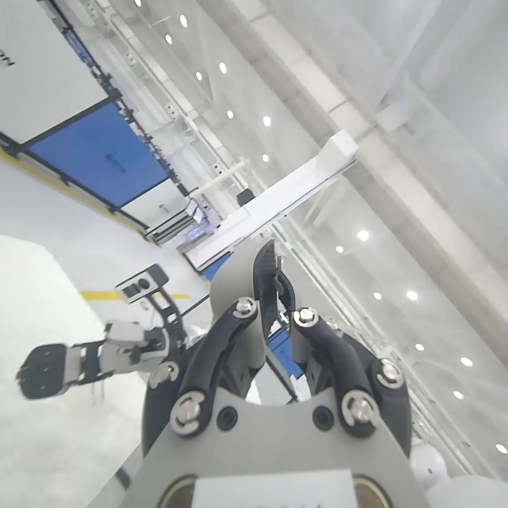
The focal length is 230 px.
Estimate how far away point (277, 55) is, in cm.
275.3
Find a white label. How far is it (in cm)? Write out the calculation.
Location: (313, 488)
Opposite edges: (194, 488), (353, 488)
Apparent size = 353 − 194 = 159 px
Physical size ≈ 3.6 cm
Distance = focal length × physical size / apparent size = 230 × 3.6 / 159 = 5.2 cm
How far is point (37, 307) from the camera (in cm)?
48.7
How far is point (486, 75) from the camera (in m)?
1.56
